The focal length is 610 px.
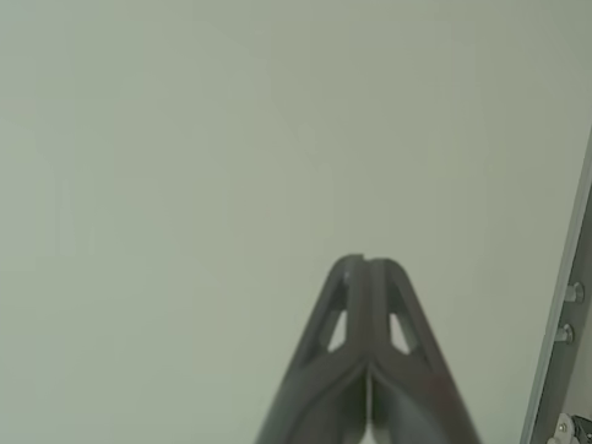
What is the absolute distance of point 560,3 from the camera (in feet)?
2.51

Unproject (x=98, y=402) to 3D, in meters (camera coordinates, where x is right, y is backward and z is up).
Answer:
(-0.336, -1.056, -0.311)

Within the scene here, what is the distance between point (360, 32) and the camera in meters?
0.79

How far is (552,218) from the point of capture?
90.7 cm

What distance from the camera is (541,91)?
0.82m

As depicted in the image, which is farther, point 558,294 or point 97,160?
point 558,294

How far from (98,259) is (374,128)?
459 mm

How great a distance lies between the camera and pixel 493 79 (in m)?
0.81

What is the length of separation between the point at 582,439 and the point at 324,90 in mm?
682

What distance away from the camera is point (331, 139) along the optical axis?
853 millimetres

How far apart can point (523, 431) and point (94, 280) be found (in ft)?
2.68

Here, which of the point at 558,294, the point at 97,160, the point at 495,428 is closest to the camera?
the point at 97,160

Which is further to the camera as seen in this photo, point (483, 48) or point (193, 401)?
point (193, 401)

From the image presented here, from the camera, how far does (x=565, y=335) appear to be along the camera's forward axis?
1042mm

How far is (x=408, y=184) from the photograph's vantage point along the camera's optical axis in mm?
882

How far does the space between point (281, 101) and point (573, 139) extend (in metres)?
0.43

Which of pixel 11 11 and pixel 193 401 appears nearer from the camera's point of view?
pixel 11 11

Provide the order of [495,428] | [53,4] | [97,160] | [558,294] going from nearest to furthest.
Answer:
[53,4]
[97,160]
[558,294]
[495,428]

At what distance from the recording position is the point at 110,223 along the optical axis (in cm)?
91.0

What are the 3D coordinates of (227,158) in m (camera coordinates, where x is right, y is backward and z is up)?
(-0.096, -0.865, 0.089)

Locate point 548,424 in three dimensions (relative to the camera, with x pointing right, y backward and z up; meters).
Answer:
(0.487, -1.114, -0.392)

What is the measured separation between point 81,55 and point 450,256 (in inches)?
23.80

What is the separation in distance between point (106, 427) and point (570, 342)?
0.84 metres
